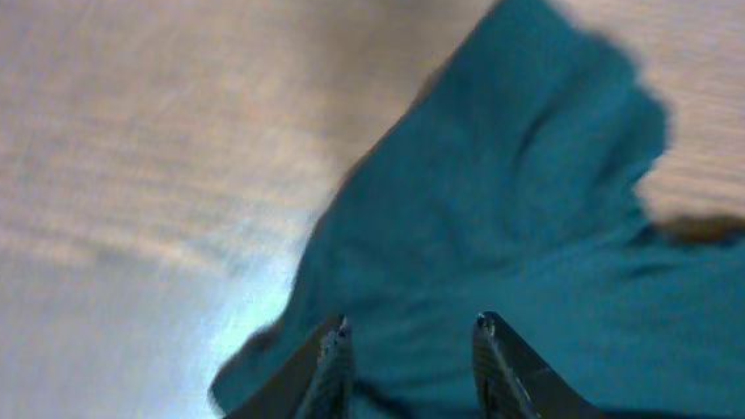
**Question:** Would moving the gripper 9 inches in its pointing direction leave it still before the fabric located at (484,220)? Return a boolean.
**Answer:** False

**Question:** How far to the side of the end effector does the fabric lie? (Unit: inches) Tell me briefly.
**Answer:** 1.5 inches to the right, more or less.

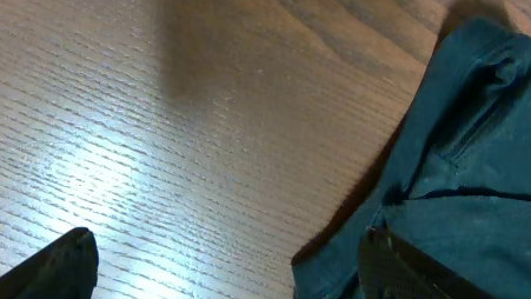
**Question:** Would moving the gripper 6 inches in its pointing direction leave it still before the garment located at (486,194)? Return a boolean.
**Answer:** False

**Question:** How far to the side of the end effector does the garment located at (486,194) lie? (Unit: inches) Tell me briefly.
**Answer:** 5.6 inches to the right, more or less.

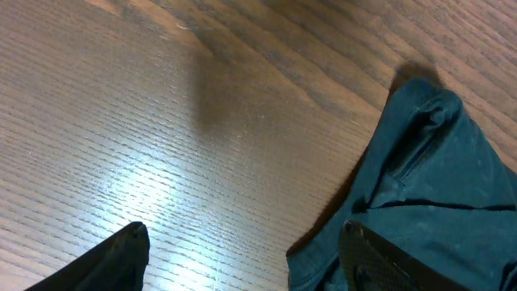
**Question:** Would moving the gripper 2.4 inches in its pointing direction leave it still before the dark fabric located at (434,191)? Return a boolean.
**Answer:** True

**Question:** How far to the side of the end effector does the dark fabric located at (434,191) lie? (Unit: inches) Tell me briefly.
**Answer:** 5.8 inches to the right, more or less.

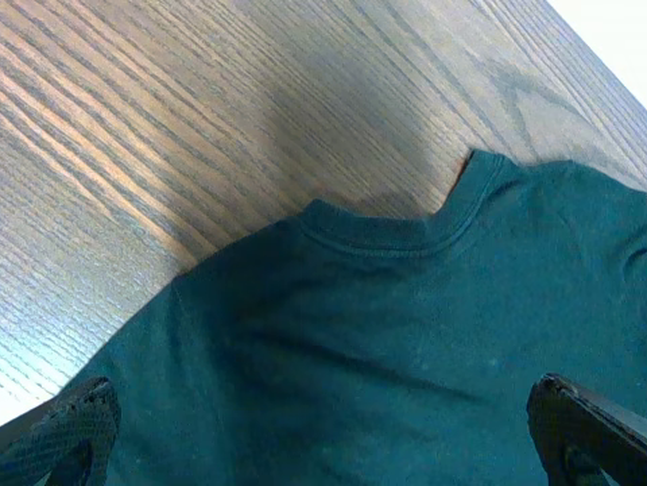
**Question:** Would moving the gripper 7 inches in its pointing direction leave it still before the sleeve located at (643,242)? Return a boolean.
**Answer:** True

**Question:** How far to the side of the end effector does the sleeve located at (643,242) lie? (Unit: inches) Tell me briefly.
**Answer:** 10.4 inches to the right, more or less.

